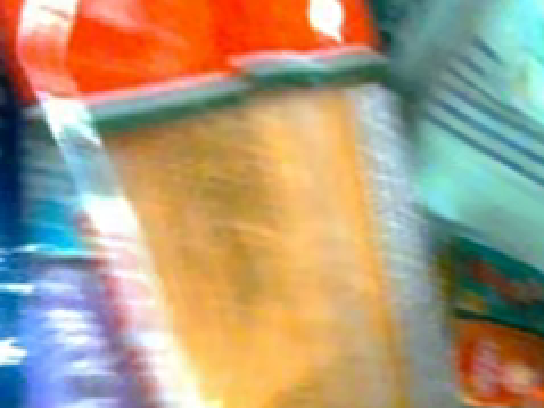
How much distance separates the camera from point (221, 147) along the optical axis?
119 millimetres

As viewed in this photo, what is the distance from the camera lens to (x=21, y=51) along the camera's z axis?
0.372ft

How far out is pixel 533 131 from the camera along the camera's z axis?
0.137 metres

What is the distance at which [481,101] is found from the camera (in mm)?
139

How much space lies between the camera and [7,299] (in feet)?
0.447
